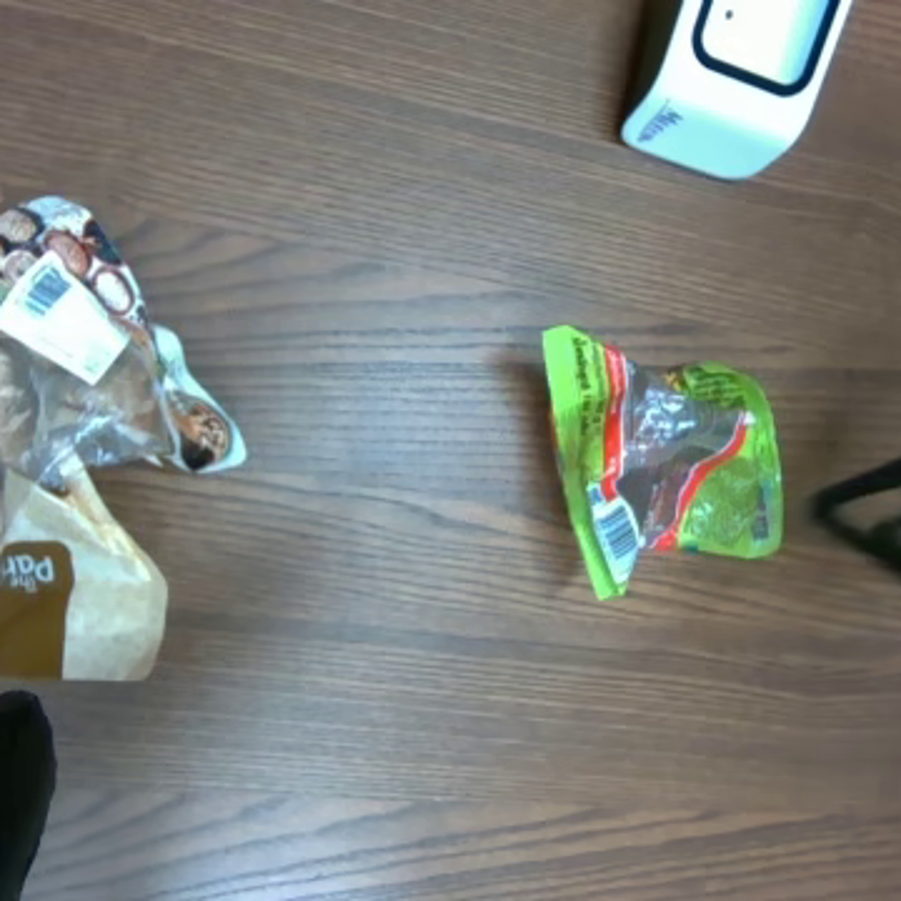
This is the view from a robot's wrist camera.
Q: what's the forward distance to the packet at (661, 429) from the fingertips along the approach axis
Give it in centimetres.
A: Approx. 30.6 cm.
Q: Sideways distance, fingertips to the packet at (661, 429)? Give it in centimetres.
A: From here, 9.8 cm to the right.
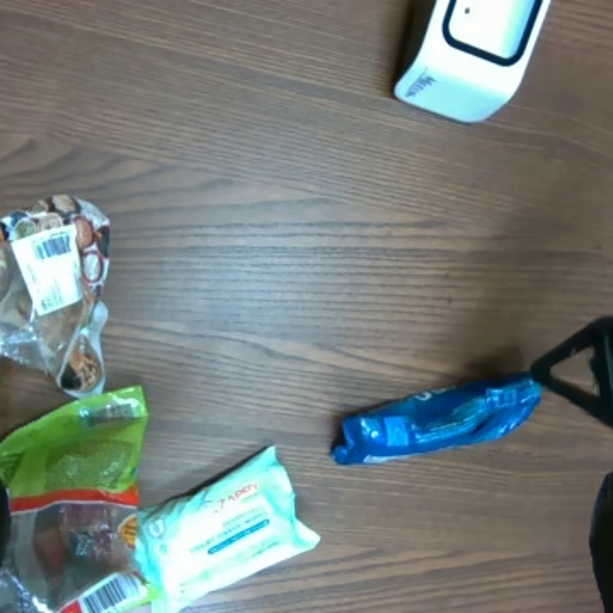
Q: what's the forward distance to the packet at (227, 530) from the fingertips along the approach axis
Give it in centimetres.
A: Approx. 21.9 cm.
Q: Sideways distance, fingertips to the packet at (227, 530)? Give it in centimetres.
A: From here, 4.7 cm to the left.
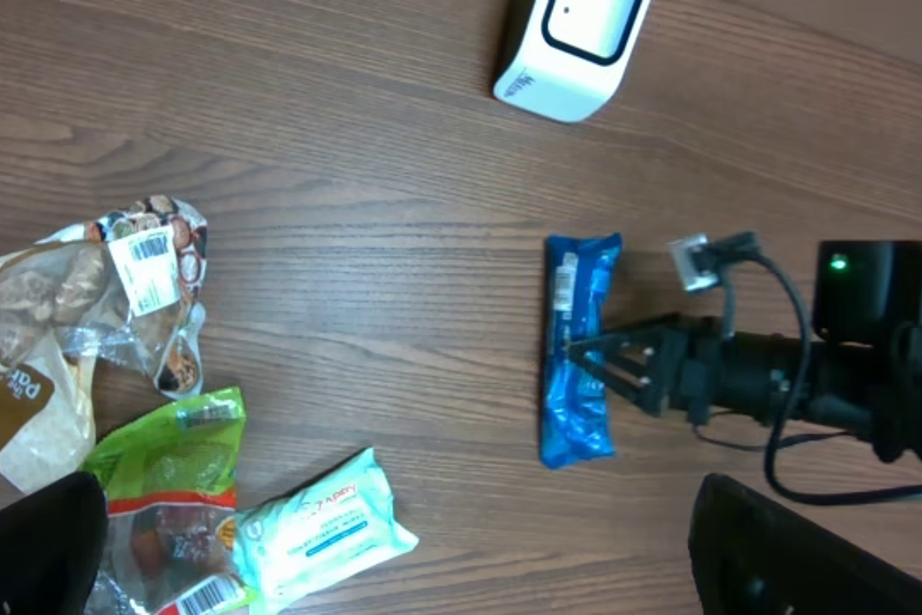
Q: what's the forward distance to the packet at (321, 535) from the fingertips along the approach axis
Give it in centimetres.
A: Approx. 21.7 cm.
Q: Sideways distance, fingertips to the packet at (321, 535)? Give it in centimetres.
A: From here, 4.9 cm to the left.
